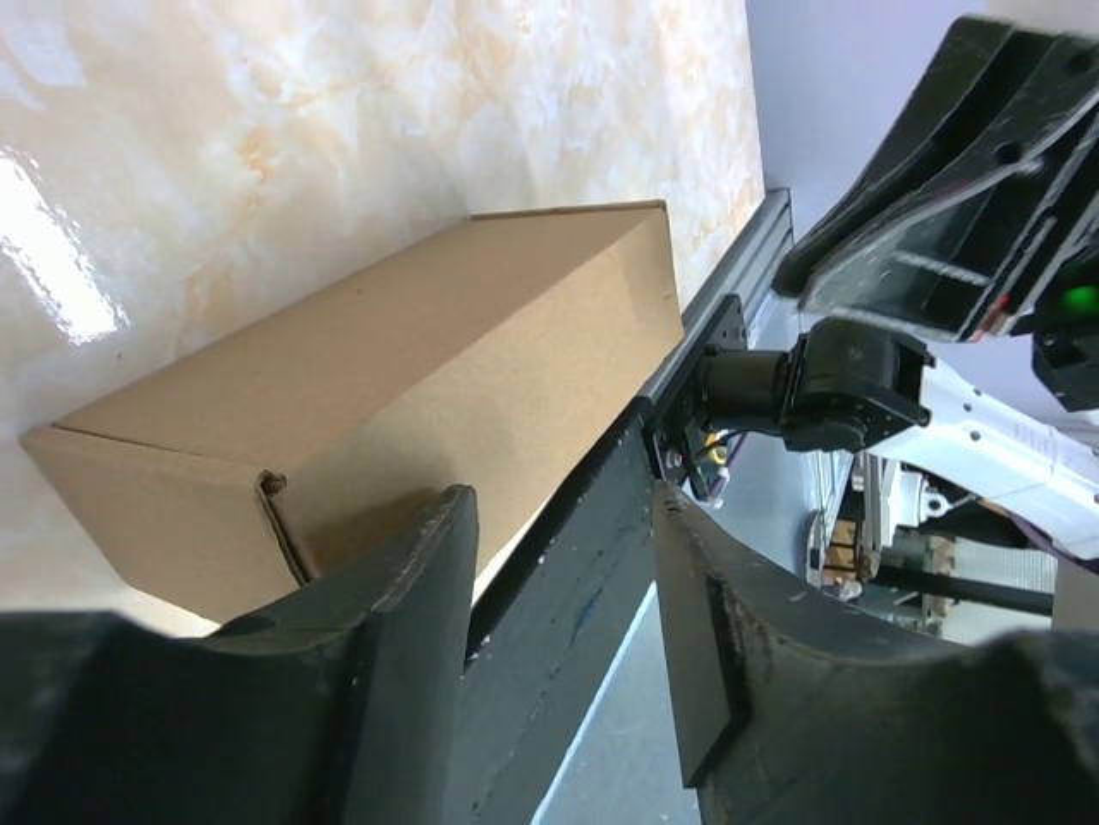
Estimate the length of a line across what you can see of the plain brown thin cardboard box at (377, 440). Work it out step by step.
True span ≈ 19.4 cm
Opposite edges: (115, 568), (676, 295)
Span in the image = √((676 − 115)² + (568 − 295)²) = 624 px
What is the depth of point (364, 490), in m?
0.13
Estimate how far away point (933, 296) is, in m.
0.25
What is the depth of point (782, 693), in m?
0.06
